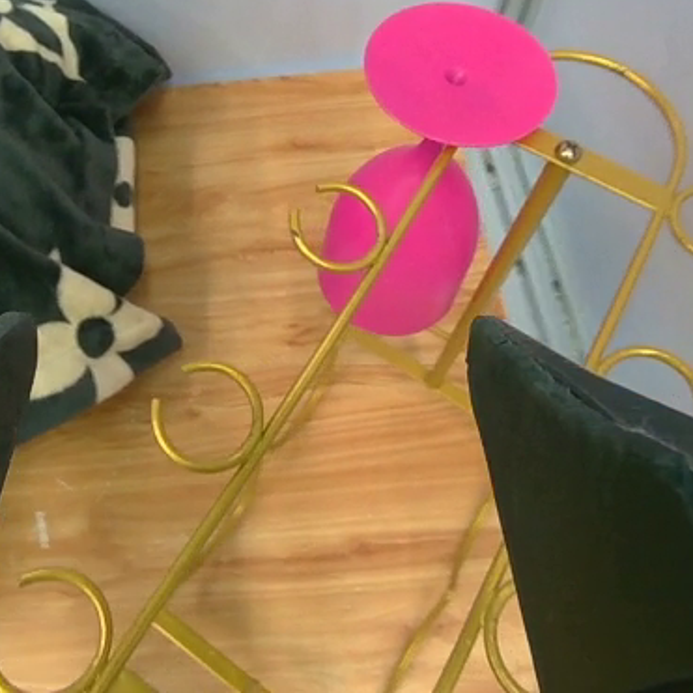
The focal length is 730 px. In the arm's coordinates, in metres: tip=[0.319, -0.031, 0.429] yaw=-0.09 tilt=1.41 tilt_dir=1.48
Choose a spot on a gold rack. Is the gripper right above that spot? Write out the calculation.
Gold rack: at (566, 159)
Where the gripper would land: (296, 579)
Offset right in the image ~ 0.110 m
Offset up in the image ~ 0.105 m
Image right, in the arm's axes = (cos(yaw), sin(yaw)) = (cos(-0.09), sin(-0.09)) = (0.996, -0.090)
Image up, in the arm's axes = (-sin(yaw), cos(yaw)) = (0.090, 0.996)
Move = offset right * image right + offset up * image up = 0.110 * (0.996, -0.090) + 0.105 * (0.090, 0.996) = (0.119, 0.095) m
Goal = tip + move = (0.319, -0.031) + (0.119, 0.095) = (0.438, 0.064) m
Distance to move = sqrt(0.119**2 + 0.095**2) = 0.152 m
Lined up (within 0.02 m)? 0.152 >= 0.02, so no
